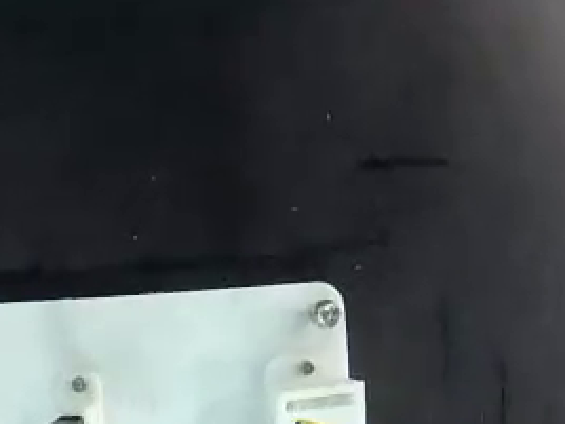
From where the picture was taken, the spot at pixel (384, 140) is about 18.7 centimeters away.
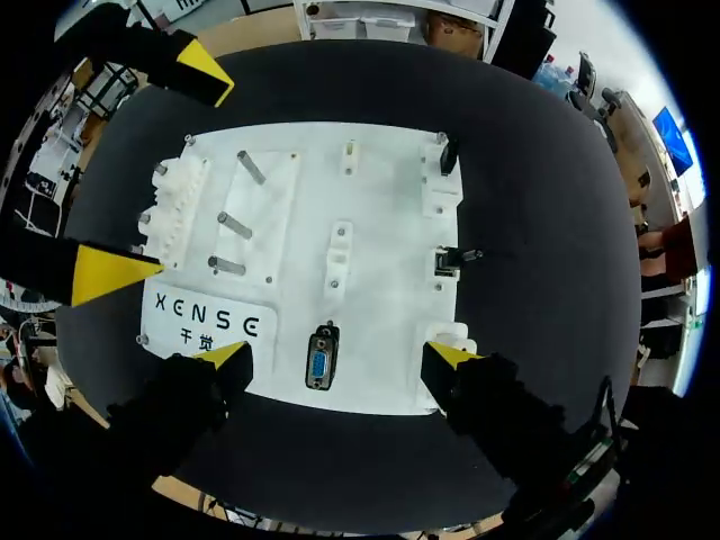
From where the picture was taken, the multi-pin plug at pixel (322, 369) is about 12.4 centimeters away.
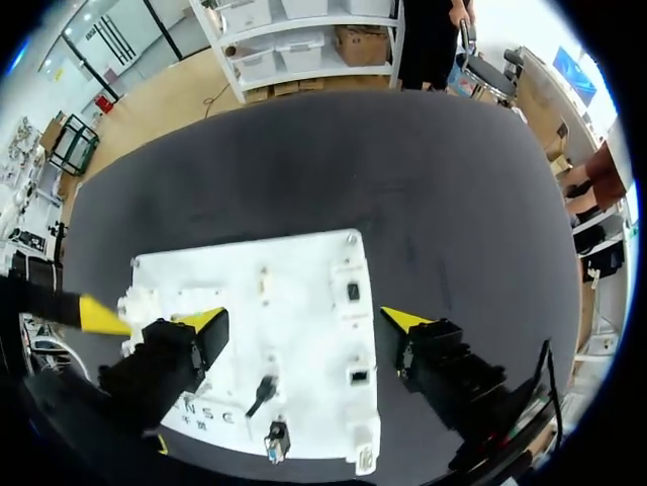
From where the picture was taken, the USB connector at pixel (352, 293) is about 16.3 centimeters away.
